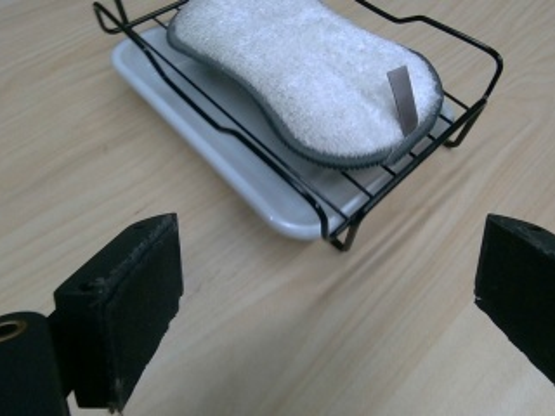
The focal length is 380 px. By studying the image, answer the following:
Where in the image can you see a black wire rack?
(337, 227)

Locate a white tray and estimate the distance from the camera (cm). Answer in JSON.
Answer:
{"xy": [215, 163], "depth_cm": 19.5}

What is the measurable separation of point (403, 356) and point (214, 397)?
0.289 ft

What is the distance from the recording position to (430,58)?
0.284 m

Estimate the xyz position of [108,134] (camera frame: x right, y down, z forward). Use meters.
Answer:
(-0.106, -0.046, 0.241)

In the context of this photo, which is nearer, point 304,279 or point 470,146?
point 304,279

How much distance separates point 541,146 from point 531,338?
0.214 meters

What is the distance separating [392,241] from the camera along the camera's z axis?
20.3 cm

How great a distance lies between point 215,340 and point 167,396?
0.099 ft

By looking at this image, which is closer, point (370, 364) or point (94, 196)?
point (370, 364)

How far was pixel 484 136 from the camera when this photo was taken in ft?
0.798

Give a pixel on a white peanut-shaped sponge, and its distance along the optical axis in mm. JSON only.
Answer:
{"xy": [311, 78], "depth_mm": 191}

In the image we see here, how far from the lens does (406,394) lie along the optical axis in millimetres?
165

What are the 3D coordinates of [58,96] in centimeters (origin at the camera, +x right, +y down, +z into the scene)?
(-14.6, -7.5, 25.8)

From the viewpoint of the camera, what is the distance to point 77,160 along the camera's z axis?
0.757 feet

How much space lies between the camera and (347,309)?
0.185m

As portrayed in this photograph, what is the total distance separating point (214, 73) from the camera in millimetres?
261

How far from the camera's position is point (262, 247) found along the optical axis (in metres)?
0.201

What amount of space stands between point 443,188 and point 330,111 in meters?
0.090
